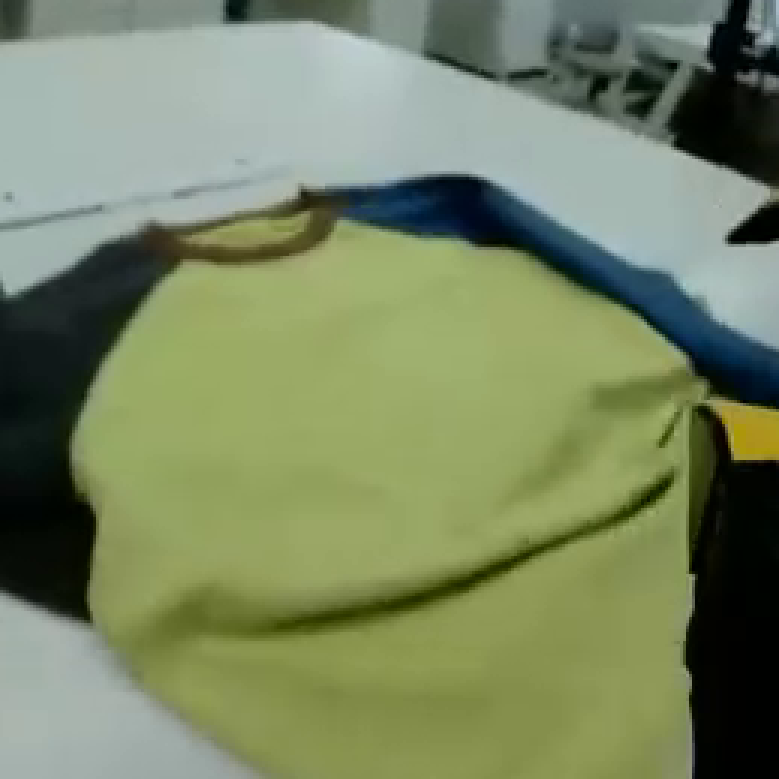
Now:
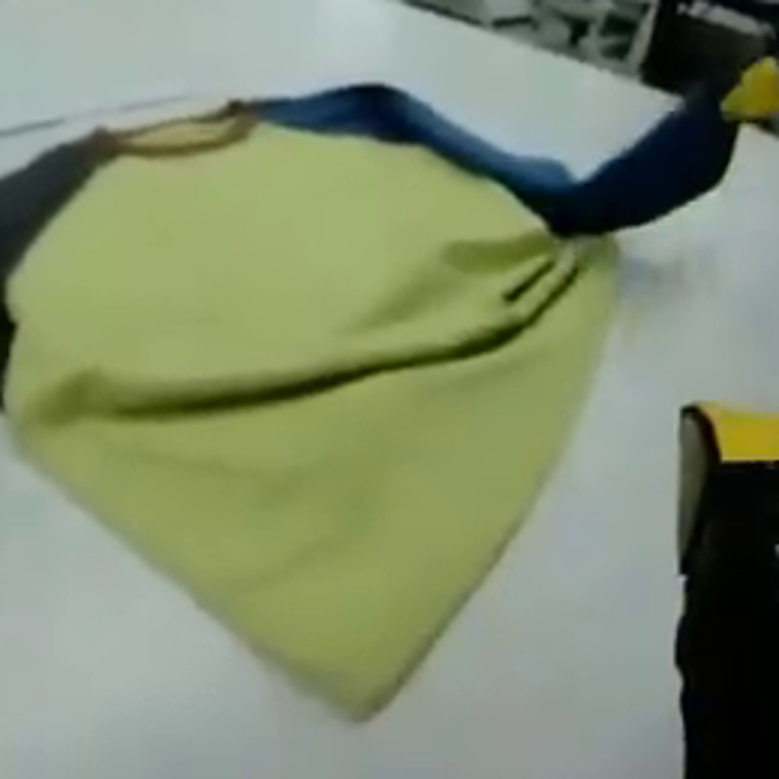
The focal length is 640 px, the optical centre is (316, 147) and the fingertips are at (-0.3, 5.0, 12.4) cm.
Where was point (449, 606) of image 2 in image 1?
out of view
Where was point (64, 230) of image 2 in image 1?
[130, 365]
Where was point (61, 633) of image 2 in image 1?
out of view
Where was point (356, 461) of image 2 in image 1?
[529, 665]
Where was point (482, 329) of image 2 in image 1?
[642, 486]
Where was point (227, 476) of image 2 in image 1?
[386, 700]
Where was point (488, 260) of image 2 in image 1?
[632, 401]
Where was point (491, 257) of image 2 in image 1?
[635, 398]
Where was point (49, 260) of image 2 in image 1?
[118, 408]
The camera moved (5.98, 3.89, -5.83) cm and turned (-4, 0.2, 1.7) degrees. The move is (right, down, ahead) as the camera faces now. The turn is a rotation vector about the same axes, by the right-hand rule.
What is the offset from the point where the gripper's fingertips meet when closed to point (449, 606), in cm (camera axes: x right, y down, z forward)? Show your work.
Same point in image 1: out of view, so can't triangulate
Depth: about 16.3 cm
Right of the camera: about 4.3 cm
Down from the camera: about 14.7 cm
Offset = (right, down, depth) - fingertips = (4.3, 14.7, 16.3) - (-0.3, 5.0, 12.4) = (4.6, 9.7, 3.9) cm
Is that point where the fingertips would close? no
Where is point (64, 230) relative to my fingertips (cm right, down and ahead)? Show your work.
Same point in image 1: (130, 365)
Lens distortion: too large to triangulate
Depth: about 35.1 cm
Right of the camera: about -14.7 cm
Down from the camera: about 4.8 cm
Offset = (right, down, depth) - fingertips = (-14.7, 4.8, 35.1) - (-0.3, 5.0, 12.4) = (-14.4, -0.2, 22.7) cm
Is that point where the fingertips would close? no
